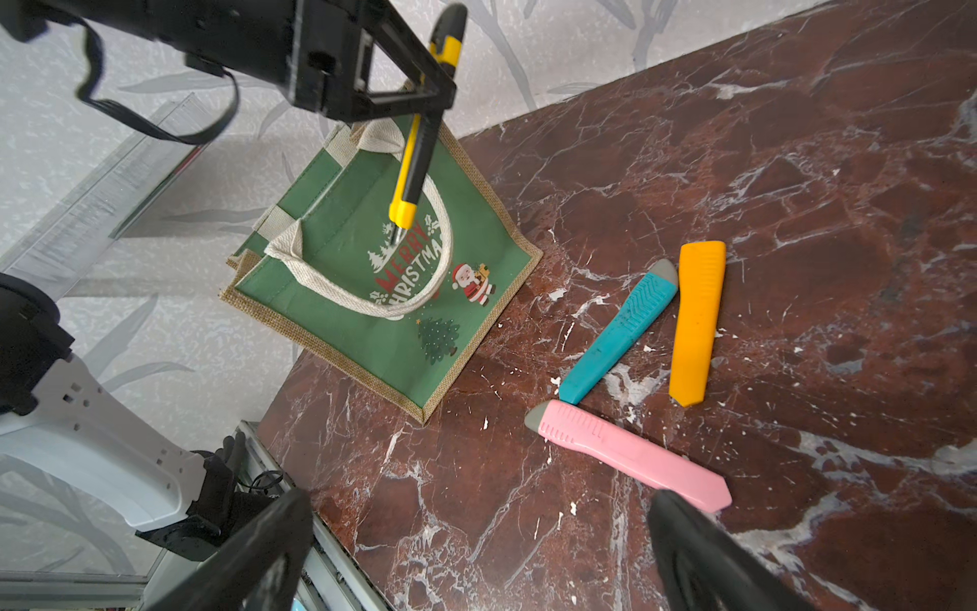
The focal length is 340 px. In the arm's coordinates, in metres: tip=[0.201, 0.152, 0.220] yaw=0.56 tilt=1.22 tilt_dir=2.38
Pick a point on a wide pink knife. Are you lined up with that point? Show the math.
Wide pink knife: pixel (571, 427)
Going straight down, the gripper lands at: (661, 565)
Offset right in the image ≈ -0.041 m
Offset up in the image ≈ 0.093 m
Image right, in the arm's axes = (cos(yaw), sin(yaw)) = (cos(0.56), sin(0.56)) = (0.847, 0.531)
Image up, in the arm's axes = (-sin(yaw), cos(yaw)) = (-0.531, 0.847)
Move = offset right × image right + offset up × image up = -0.041 × (0.847, 0.531) + 0.093 × (-0.531, 0.847) = (-0.084, 0.057) m
New position = tip + move = (0.201, 0.152) + (-0.084, 0.057) = (0.117, 0.209) m
Length of the move = √((-0.084)² + 0.057²) = 0.102 m
Lined up (within 0.02 m)? 0.102 ≥ 0.02, so no
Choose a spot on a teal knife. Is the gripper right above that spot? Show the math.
Teal knife: pixel (656, 289)
Going straight down, the gripper lands at: (661, 565)
Offset right in the image ≈ 0.059 m
Offset up in the image ≈ 0.191 m
Image right, in the arm's axes = (cos(yaw), sin(yaw)) = (cos(0.56), sin(0.56)) = (0.847, 0.531)
Image up, in the arm's axes = (-sin(yaw), cos(yaw)) = (-0.531, 0.847)
Move = offset right × image right + offset up × image up = 0.059 × (0.847, 0.531) + 0.191 × (-0.531, 0.847) = (-0.051, 0.193) m
New position = tip + move = (0.201, 0.152) + (-0.051, 0.193) = (0.150, 0.345) m
Length of the move = √((-0.051)² + 0.193²) = 0.200 m
Lined up (within 0.02 m)? 0.200 ≥ 0.02, so no
